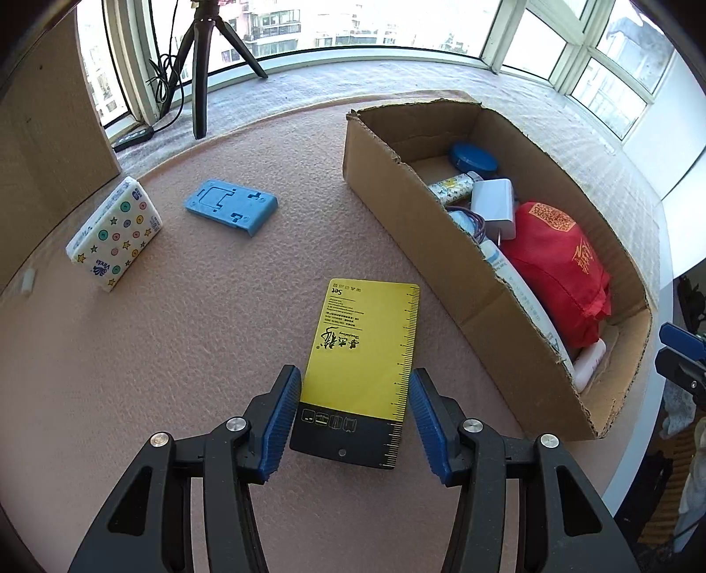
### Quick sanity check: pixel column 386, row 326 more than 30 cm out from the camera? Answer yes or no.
No

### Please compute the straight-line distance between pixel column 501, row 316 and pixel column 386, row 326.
Straight line: 5.9 cm.

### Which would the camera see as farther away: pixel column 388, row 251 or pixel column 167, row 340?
Pixel column 388, row 251 is farther.

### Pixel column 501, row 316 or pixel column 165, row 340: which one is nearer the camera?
Pixel column 501, row 316, it seems.

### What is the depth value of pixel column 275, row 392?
About 9.8 cm.

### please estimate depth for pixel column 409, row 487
I'd say 12.6 cm.

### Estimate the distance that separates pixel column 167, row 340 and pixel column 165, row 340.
About 0.2 cm.

